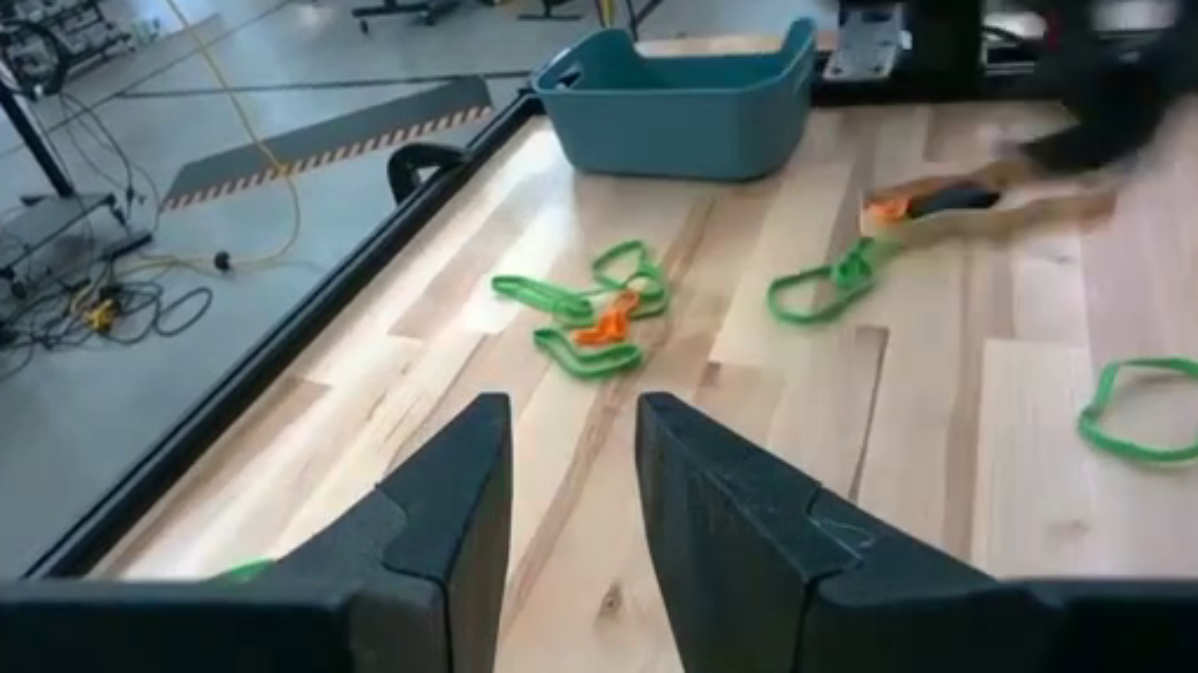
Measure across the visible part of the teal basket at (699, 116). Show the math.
Actual size ≈ 19.5 cm
Edge pixels: (546, 113), (808, 97)
Size in pixels = √((808 − 546)² + (113 − 97)²) = 262 px
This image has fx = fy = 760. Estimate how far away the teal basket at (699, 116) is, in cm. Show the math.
Depth = focal length × actual size ÷ size in pixels = 760 × 19.5 ÷ 262 = 56.6 cm
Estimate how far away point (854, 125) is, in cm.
59.0
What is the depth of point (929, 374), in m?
0.37
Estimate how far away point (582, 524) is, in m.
0.35
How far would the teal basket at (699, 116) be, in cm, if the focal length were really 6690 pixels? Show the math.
Depth = focal length × actual size ÷ size in pixels = 6690 × 19.5 ÷ 262 = 497.9 cm
